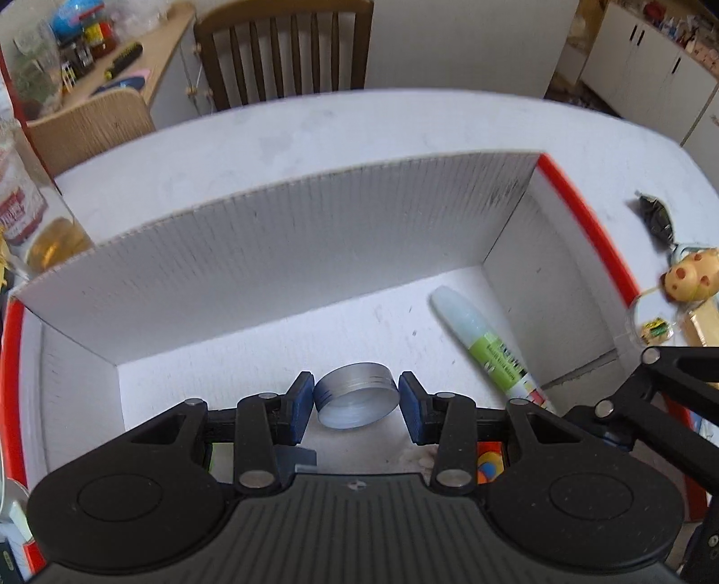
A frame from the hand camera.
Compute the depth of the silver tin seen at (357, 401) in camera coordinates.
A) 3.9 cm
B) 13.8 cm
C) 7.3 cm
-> B)
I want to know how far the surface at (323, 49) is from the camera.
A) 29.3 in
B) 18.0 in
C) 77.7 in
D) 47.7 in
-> A)
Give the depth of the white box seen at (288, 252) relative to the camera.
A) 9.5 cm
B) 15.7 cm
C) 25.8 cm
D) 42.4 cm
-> B)
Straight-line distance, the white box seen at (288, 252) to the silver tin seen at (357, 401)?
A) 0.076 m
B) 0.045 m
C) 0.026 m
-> A)
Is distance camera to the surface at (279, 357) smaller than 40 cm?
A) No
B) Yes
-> B)
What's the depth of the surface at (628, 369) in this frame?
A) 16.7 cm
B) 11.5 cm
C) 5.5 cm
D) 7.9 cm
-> B)
